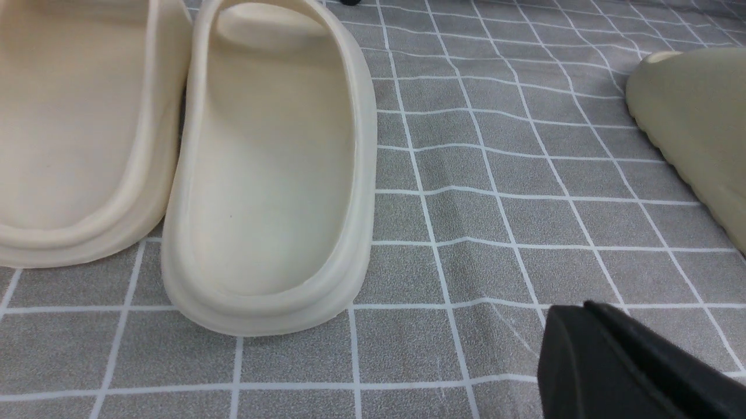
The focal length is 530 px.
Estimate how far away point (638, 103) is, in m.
0.397
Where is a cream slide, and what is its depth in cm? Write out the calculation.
Location: (274, 174)
Opposite edges: (179, 156), (374, 180)
Size in the image = √((374 − 179)² + (180 − 156)²) = 196 px
Actual size ≈ 9.1 cm
Distance from the camera = focal length × actual size / size in the image = 530 × 9.1 / 196 = 24.6 cm
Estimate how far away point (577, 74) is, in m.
0.434
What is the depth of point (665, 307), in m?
0.274
